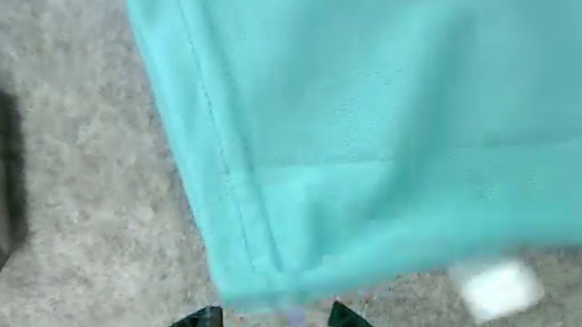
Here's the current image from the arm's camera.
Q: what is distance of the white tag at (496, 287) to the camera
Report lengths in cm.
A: 16.4
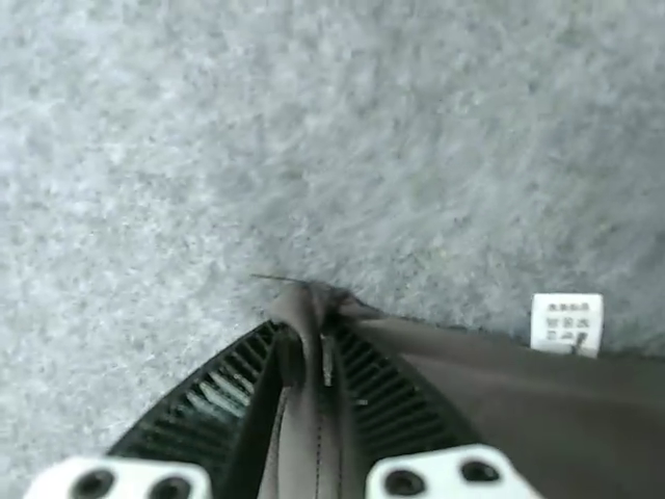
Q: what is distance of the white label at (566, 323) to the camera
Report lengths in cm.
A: 11.5
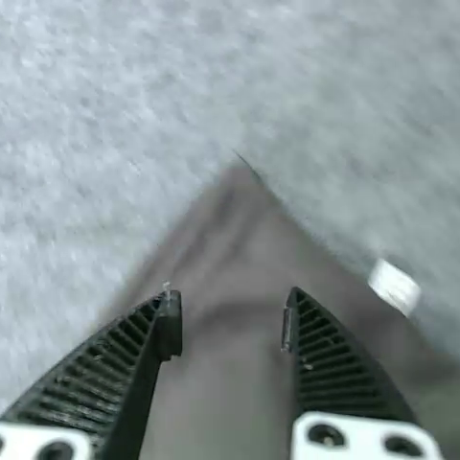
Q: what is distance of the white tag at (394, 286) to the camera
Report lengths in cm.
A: 16.9
